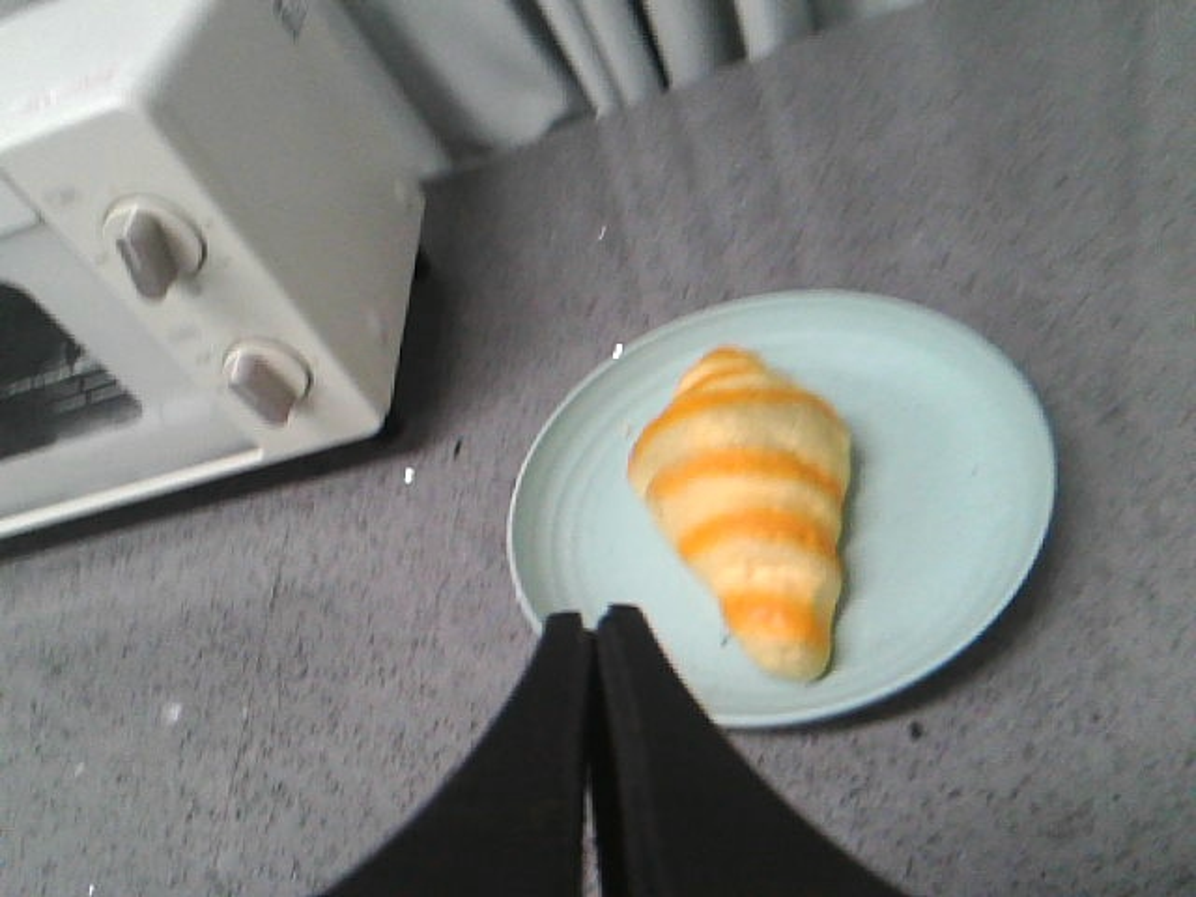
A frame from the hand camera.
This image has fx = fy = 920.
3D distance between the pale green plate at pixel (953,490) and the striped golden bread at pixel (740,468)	8.1 centimeters.
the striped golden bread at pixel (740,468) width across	7.2 centimeters.
